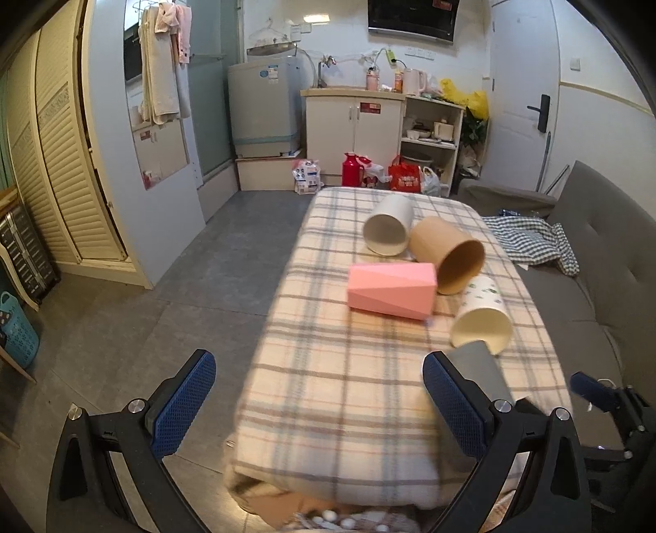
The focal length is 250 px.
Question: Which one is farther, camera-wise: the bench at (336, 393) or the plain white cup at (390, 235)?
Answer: the plain white cup

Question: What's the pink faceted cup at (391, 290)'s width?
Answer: ~5.7 cm

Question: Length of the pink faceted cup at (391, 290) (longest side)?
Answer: ~9.5 cm

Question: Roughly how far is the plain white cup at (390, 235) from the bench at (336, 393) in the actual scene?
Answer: ~24.5 cm

